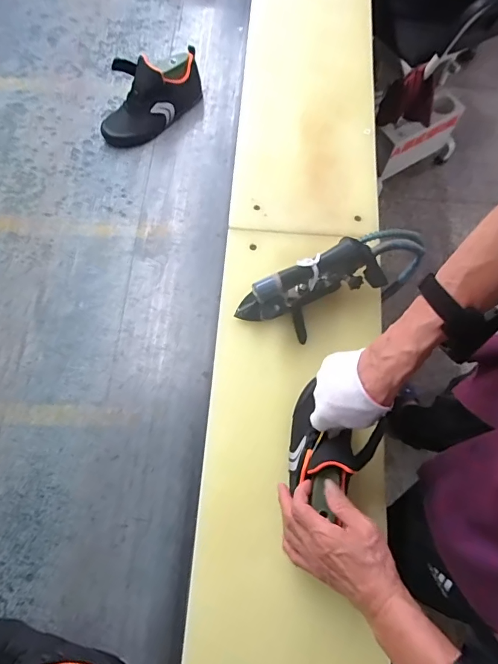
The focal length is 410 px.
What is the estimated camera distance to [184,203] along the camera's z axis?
31.87 inches

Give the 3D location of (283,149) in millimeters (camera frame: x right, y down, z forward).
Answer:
(66, -347, 774)

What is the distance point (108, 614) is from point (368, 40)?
45.41 inches

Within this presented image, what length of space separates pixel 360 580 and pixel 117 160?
84.0 centimetres

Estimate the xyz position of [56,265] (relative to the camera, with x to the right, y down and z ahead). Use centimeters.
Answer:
(-35.8, -12.4, 75.9)

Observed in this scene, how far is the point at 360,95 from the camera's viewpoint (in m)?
0.831

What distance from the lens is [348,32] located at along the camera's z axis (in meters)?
0.889

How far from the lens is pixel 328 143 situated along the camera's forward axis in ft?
2.578

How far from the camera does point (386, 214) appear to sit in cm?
159.7

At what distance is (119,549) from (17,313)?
43.9 centimetres

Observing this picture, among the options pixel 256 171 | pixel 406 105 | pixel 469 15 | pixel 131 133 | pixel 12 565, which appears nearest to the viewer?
pixel 12 565

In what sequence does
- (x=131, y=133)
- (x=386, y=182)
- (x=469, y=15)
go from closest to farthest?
(x=131, y=133), (x=469, y=15), (x=386, y=182)

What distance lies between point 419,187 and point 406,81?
0.554 meters

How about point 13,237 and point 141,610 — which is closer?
point 141,610

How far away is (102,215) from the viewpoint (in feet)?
2.633

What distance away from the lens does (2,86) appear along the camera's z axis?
927 millimetres

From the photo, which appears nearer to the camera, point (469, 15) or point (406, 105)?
point (469, 15)

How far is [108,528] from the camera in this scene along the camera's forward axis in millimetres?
623

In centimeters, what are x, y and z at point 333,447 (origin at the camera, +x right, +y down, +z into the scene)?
(10.9, 14.9, 52.8)

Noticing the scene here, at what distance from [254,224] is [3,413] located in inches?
20.82

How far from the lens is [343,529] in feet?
1.498

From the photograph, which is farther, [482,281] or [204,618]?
[204,618]

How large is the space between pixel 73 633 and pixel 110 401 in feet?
1.064
